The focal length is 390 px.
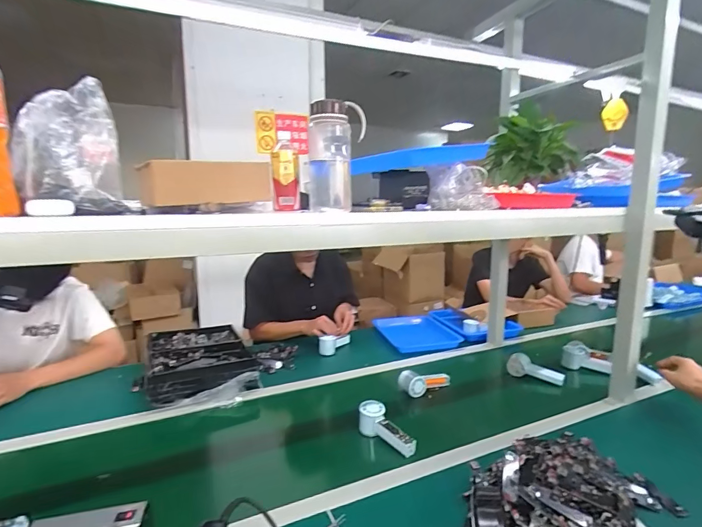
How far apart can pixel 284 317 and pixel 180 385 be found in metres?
0.576

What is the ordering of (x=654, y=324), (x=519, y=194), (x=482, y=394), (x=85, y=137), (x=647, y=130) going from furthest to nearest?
1. (x=654, y=324)
2. (x=482, y=394)
3. (x=647, y=130)
4. (x=519, y=194)
5. (x=85, y=137)

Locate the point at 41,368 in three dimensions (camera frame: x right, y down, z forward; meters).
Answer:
(-0.877, 0.298, 1.091)

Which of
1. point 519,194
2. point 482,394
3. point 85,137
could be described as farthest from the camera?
point 482,394

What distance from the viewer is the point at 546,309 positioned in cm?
160.3

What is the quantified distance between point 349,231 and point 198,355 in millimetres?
753

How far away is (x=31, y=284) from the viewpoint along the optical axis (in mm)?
1046

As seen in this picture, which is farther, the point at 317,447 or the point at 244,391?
the point at 244,391

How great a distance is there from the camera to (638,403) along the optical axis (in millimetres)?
975

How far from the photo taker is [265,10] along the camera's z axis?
1168mm

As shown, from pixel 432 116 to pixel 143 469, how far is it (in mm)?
1482

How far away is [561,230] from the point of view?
837 millimetres

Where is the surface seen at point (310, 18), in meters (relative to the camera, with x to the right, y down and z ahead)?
(-0.122, -0.738, 1.159)

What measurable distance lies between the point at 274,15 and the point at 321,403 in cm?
118.5

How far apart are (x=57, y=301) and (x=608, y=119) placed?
229.1 cm

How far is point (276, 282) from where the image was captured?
1.481 meters

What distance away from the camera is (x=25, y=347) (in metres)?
1.215

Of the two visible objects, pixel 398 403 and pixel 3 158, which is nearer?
pixel 3 158

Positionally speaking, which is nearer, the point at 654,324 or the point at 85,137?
the point at 85,137

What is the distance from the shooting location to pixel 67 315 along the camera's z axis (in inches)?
49.15

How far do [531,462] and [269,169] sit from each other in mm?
703

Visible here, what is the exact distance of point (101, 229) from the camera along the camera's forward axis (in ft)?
1.660

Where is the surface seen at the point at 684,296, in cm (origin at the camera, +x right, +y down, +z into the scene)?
(164.7, 16.3, 190.0)
